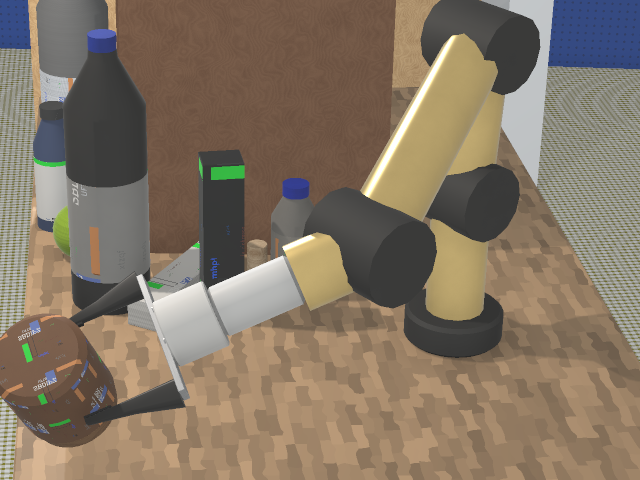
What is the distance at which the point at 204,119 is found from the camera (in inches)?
73.24

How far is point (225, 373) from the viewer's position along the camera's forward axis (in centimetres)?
169.5

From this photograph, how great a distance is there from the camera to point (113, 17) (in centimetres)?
239.3

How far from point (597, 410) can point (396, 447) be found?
8.61 inches

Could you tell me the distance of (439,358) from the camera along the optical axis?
5.681 ft

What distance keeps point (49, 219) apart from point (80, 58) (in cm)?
20.4

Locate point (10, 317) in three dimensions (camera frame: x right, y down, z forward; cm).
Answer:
(-69.5, 17.4, 366.4)

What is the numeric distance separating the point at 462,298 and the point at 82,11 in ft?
2.014

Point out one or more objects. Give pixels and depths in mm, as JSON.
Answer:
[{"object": "bottle", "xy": [105, 174], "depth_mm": 1723}, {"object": "jar", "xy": [54, 379], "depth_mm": 1373}]

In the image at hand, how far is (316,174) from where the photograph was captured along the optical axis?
1893mm

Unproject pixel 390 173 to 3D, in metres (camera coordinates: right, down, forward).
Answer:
(0.063, -0.060, 1.462)

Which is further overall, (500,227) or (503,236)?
(503,236)

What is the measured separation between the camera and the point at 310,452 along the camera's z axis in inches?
61.72

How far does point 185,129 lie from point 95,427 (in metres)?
0.521

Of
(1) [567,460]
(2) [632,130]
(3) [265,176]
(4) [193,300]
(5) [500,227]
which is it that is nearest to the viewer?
(4) [193,300]

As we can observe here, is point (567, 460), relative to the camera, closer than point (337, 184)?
Yes

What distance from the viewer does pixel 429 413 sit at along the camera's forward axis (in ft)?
5.363

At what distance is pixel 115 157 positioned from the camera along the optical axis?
5.633ft
